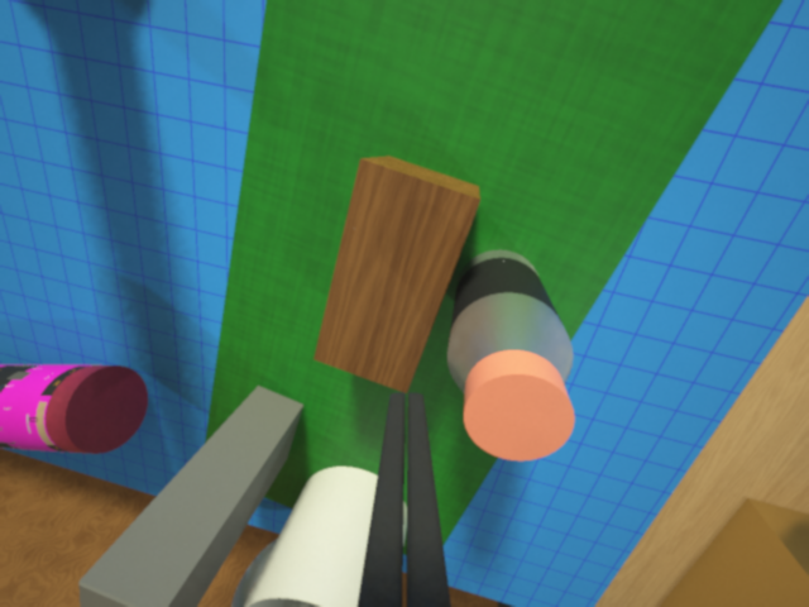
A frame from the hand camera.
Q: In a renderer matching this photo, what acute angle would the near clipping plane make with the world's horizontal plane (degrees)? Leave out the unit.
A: 25
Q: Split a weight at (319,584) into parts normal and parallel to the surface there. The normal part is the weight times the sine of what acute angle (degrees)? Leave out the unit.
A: 0
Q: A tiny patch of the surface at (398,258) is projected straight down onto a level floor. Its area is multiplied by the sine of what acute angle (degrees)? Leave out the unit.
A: 90
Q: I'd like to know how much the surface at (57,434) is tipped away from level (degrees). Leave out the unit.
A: 4
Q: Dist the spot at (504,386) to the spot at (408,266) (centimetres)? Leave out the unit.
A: 6.8
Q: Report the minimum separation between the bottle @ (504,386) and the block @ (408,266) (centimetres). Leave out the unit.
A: 0.6
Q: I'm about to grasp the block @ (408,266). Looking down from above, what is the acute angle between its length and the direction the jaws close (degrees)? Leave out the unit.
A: 73
